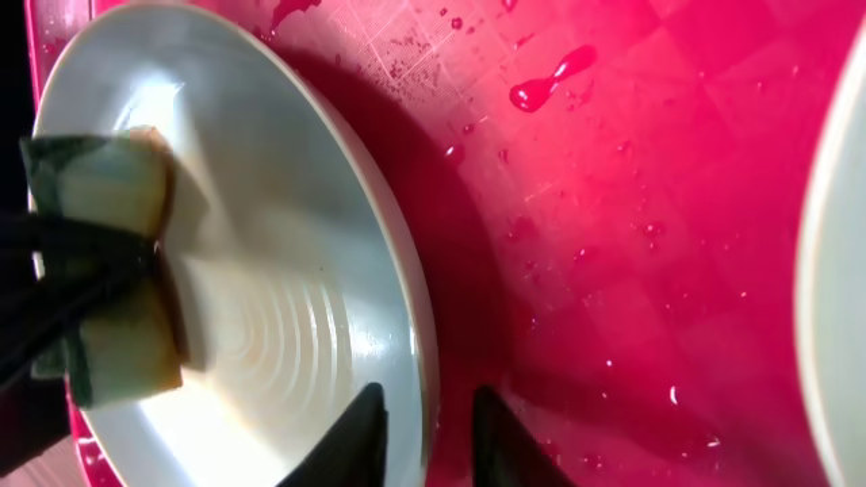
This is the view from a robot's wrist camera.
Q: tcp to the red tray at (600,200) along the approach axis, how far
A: 1.1 centimetres
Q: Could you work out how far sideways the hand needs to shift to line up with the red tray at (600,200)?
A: right: 3.4 centimetres
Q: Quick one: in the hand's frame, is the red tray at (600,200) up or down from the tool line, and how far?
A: up: 4.2 centimetres
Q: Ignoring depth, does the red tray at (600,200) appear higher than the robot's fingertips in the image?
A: yes
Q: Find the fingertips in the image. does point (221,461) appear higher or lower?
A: lower
